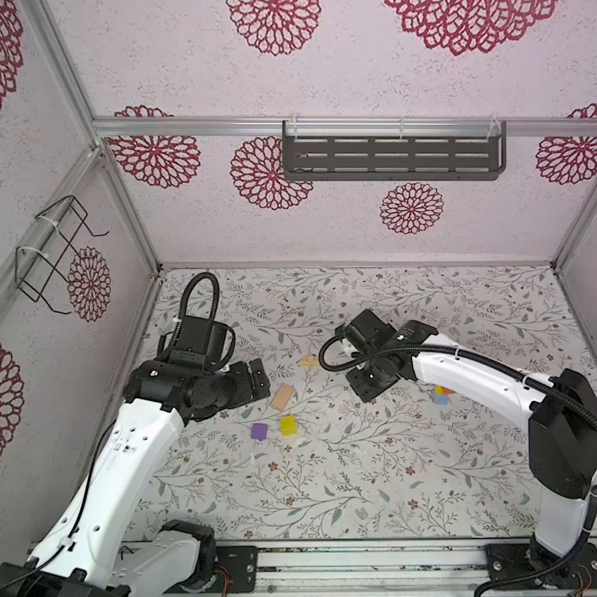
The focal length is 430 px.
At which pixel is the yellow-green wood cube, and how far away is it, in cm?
(289, 426), 92.4 cm
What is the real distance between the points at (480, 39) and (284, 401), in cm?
84.5
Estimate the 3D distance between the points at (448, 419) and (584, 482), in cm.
45.8
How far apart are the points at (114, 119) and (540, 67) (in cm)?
91.1
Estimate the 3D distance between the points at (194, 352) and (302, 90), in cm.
62.2
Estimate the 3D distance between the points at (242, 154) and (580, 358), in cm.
95.1
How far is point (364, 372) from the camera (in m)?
0.780
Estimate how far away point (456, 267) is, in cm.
123.7
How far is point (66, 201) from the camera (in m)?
0.838
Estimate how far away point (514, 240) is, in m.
1.235
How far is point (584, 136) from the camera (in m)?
0.991
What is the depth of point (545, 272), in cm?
123.4
